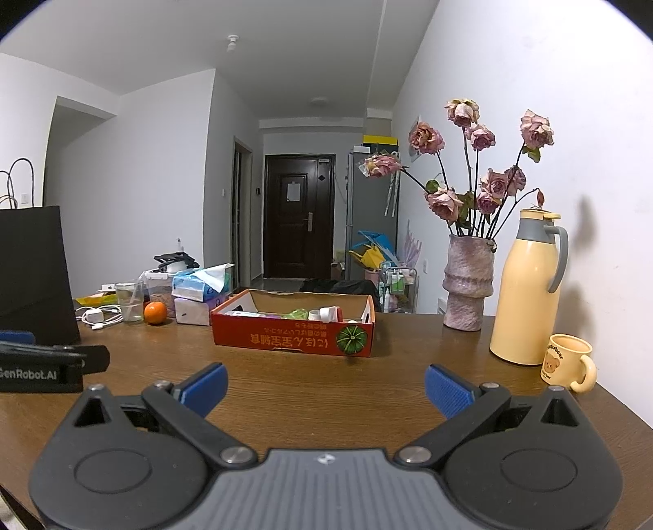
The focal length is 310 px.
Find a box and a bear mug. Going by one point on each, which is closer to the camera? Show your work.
Box: pixel (347, 339), depth ≈ 57.5 cm
Bear mug: pixel (567, 361), depth ≈ 40.3 cm
Compare the depths: 40.3 < 57.5
Closer to the camera: bear mug
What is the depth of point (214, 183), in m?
3.021
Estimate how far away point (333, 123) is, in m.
4.316
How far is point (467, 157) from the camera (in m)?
0.605
